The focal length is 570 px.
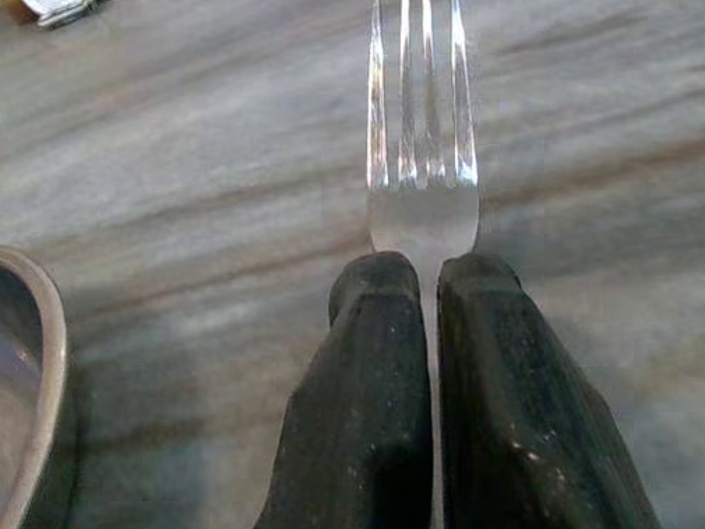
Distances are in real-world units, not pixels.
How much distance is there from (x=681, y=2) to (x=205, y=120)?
17.4 cm

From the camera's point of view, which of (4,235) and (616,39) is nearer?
(616,39)

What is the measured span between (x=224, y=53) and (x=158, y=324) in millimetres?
174

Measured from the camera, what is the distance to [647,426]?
0.305 feet

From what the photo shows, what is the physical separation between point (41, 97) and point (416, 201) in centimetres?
27.6

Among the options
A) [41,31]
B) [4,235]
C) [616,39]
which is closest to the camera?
[616,39]

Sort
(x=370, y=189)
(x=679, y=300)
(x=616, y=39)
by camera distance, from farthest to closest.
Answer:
(x=616, y=39) > (x=370, y=189) > (x=679, y=300)

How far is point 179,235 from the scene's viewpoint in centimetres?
17.3

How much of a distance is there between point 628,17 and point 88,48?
1.059ft

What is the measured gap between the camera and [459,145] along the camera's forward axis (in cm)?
14.3

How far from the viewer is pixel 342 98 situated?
0.20m

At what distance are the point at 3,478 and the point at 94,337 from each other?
0.04m

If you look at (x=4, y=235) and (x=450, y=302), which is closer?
(x=450, y=302)

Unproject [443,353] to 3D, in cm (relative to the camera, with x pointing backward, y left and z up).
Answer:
(-8.5, -1.3, -1.3)

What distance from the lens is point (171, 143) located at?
221 mm

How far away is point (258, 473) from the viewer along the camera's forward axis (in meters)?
0.11

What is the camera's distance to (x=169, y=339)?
142 mm

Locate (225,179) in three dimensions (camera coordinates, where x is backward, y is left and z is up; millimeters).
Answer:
(-188, 42, 28)

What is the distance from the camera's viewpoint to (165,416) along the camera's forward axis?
0.13 m

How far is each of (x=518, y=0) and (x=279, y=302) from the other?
158mm

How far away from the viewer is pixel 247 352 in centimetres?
13.1

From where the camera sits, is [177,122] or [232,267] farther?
[177,122]

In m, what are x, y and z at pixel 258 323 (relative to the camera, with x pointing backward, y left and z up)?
(-0.136, 0.022, -0.014)
